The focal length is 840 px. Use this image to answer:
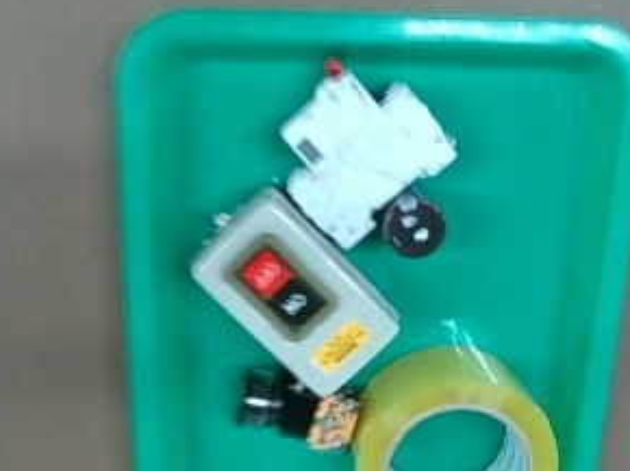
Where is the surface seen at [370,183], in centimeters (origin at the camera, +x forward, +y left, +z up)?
(42.2, -2.7, 2.5)

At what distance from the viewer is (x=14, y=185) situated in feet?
1.476

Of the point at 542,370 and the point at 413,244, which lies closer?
the point at 413,244

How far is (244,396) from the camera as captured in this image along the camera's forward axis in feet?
1.486

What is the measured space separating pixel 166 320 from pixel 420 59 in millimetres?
188

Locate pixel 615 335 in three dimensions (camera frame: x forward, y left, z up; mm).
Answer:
(460, -164, -55)

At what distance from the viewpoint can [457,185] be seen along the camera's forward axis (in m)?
0.457

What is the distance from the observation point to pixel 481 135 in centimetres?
45.1

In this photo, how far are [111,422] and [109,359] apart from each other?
0.040 metres

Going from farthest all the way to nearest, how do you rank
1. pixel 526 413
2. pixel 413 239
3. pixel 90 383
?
pixel 90 383 > pixel 526 413 > pixel 413 239

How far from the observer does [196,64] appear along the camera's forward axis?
434 mm

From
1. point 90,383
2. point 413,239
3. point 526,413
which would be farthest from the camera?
point 90,383

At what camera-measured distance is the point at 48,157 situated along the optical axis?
17.62 inches

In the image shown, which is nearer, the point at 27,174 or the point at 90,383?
the point at 27,174

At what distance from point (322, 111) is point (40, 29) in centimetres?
14.8

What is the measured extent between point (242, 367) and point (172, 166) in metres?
0.120

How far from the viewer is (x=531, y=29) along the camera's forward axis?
42.5 cm

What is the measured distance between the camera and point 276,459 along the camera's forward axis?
1.613 feet

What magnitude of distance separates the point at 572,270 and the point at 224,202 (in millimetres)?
194

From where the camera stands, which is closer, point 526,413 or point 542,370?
point 526,413

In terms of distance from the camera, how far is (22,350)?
1.547 ft

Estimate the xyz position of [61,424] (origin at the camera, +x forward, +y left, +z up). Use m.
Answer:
(0.484, 0.150, -0.111)

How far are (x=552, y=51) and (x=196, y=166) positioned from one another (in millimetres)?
187
